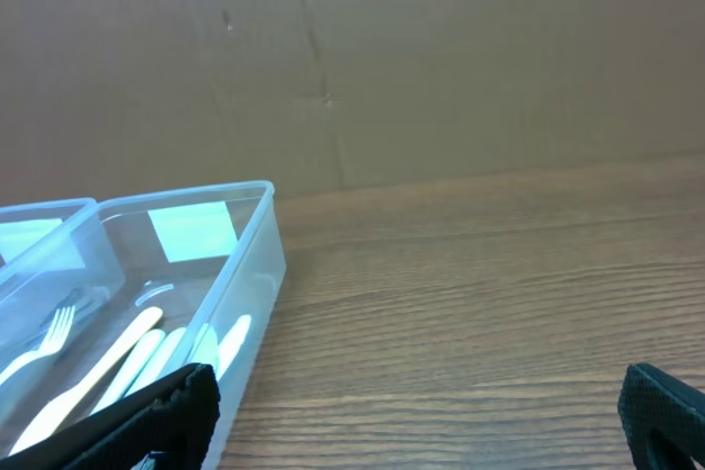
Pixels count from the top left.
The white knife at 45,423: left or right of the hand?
Looks like left.
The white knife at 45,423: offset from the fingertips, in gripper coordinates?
Shift 26.9 centimetres to the left, 18.3 centimetres down and 14.8 centimetres forward.
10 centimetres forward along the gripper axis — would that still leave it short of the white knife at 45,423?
Yes
